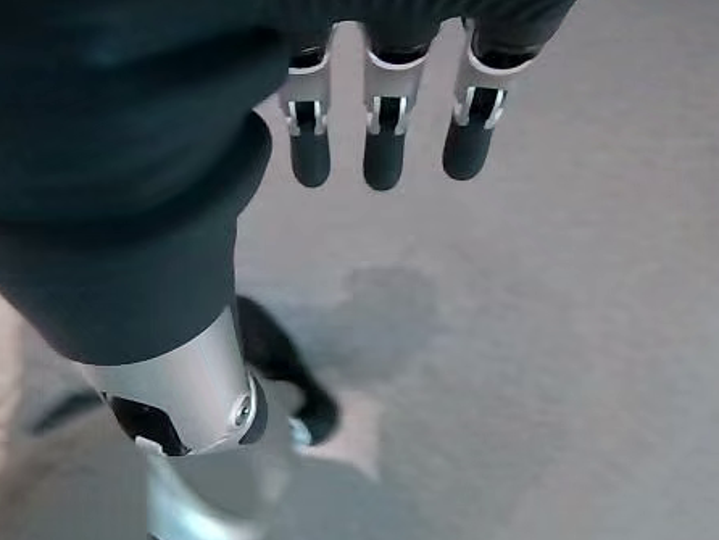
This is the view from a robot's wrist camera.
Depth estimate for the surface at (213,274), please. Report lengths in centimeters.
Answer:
approx. 8.9 cm
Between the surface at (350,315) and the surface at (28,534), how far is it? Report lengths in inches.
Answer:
approx. 16.5 in
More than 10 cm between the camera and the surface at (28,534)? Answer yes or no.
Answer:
yes
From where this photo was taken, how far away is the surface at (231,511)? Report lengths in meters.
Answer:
approx. 0.225 m
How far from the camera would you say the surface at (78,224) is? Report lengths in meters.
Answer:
approx. 0.069 m
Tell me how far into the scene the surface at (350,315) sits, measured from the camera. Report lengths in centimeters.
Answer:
approx. 54.8 cm
